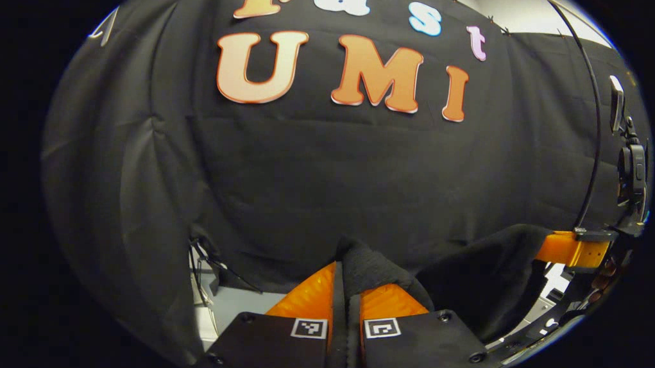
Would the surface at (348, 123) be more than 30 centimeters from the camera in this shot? Yes
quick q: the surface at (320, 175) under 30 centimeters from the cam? No
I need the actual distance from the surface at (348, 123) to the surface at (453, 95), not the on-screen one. 52.0 centimeters
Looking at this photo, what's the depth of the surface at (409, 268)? 102.5 centimeters
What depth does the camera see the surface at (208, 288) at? 83.1 centimeters
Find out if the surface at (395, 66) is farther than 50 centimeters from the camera Yes
